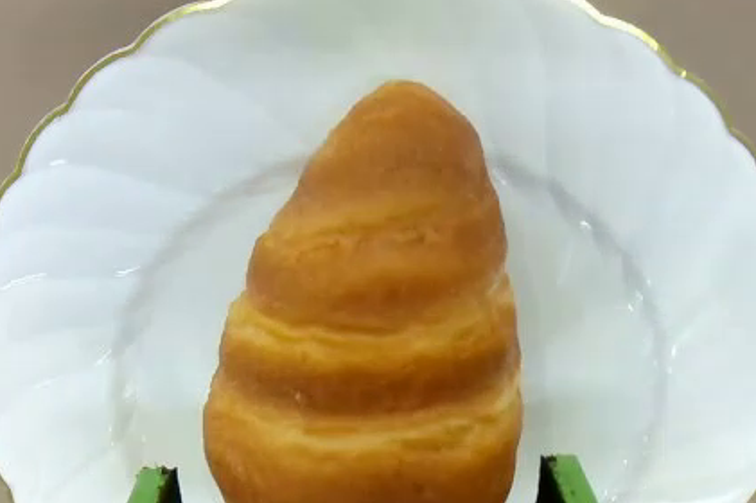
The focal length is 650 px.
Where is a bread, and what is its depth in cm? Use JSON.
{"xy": [367, 361], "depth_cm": 11.5}
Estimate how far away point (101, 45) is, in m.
0.135
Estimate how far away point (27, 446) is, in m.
0.164
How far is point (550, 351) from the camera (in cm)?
15.1
